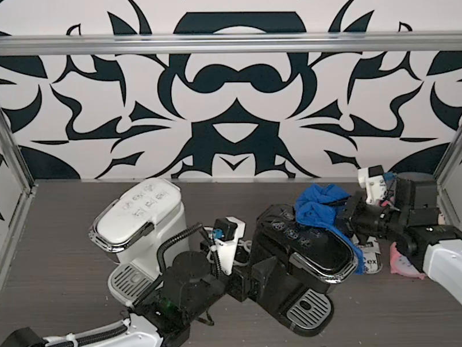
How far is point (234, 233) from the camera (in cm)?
70.9
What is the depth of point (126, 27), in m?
0.920
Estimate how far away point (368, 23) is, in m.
0.926
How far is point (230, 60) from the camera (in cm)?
99.4
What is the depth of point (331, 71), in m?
1.014
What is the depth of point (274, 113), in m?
1.103
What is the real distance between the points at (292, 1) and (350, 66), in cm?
21.6
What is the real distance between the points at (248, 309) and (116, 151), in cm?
55.7
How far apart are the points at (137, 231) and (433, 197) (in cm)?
51.2
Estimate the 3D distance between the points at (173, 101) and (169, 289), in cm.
59.0
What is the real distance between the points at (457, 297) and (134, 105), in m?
0.821
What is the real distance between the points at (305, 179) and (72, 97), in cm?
66.6
